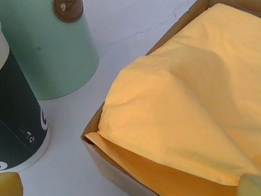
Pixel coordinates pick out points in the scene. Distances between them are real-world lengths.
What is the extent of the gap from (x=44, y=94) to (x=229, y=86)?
0.179m

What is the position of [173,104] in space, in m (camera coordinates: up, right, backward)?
(-0.004, 0.024, -0.123)

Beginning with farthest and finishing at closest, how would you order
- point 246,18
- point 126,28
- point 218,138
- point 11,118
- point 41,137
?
point 126,28, point 246,18, point 41,137, point 11,118, point 218,138

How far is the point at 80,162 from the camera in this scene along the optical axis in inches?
7.18

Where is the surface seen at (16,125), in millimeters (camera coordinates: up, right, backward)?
(-20, -83, -156)

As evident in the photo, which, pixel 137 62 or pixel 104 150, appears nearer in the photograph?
pixel 104 150

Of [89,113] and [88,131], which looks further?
[89,113]

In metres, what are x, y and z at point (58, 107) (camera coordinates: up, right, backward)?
(-0.010, -0.076, -0.228)

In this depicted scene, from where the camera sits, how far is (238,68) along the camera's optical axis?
0.578 ft

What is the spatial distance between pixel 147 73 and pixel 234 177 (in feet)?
0.259

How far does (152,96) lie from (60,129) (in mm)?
116

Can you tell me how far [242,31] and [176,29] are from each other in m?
0.060

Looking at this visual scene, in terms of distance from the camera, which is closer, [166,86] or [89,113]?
[166,86]

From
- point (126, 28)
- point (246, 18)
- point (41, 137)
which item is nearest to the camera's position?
point (41, 137)

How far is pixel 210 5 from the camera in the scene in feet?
0.759

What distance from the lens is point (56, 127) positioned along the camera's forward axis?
0.692ft

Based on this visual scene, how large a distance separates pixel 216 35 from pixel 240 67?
40 mm

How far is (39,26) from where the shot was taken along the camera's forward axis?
18.1cm

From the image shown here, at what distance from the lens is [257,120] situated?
0.142 meters

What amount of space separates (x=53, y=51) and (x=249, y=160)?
0.177 meters

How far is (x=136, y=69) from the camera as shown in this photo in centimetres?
14.9

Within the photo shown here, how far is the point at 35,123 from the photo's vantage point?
17.7cm

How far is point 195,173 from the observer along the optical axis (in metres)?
0.100
